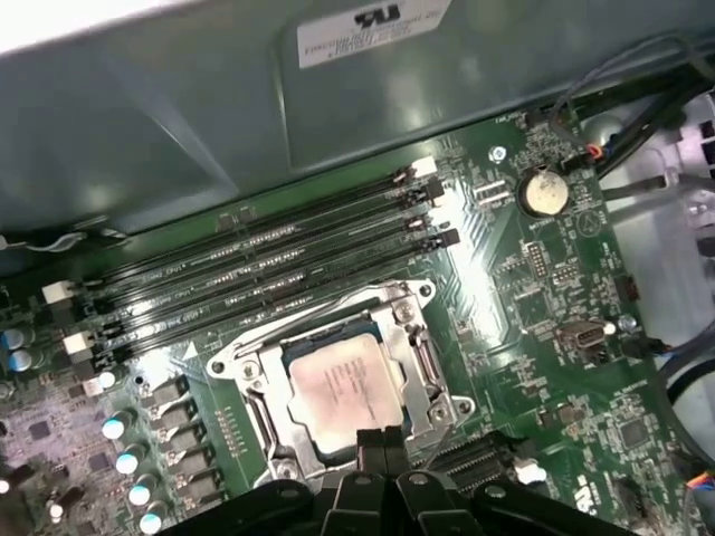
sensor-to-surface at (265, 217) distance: 7 inches
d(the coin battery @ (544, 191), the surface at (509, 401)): 4 inches
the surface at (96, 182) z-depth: 5 inches
